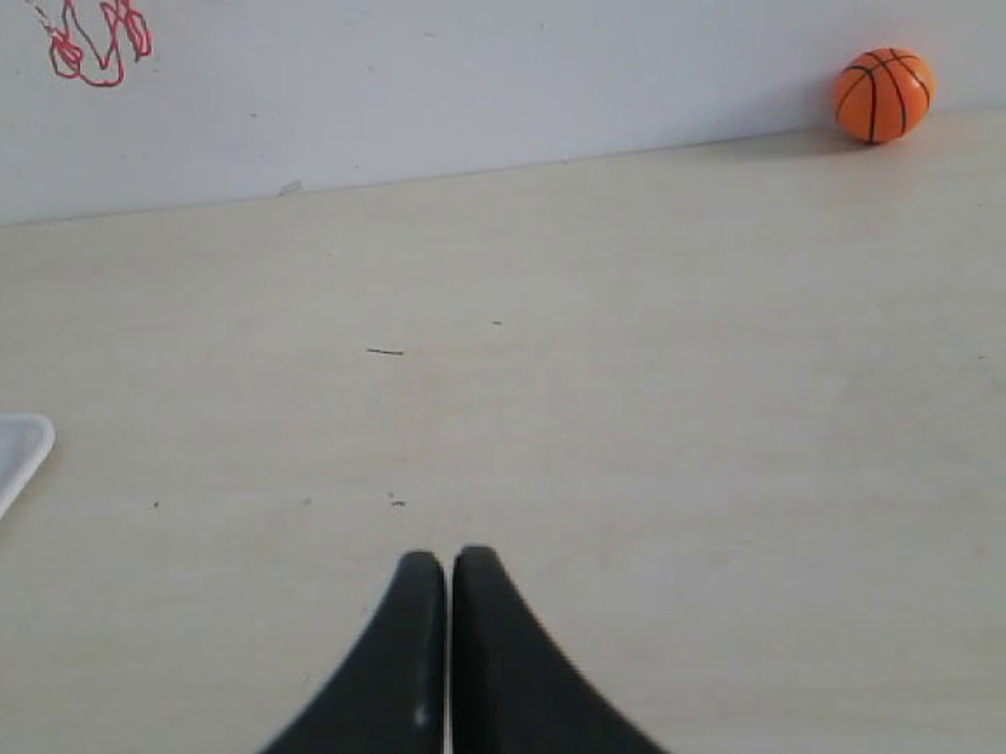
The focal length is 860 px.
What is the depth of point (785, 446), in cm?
36.5
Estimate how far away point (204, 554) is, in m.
0.364
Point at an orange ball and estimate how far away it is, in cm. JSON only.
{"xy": [883, 93], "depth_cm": 57.8}
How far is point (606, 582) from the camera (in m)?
0.319
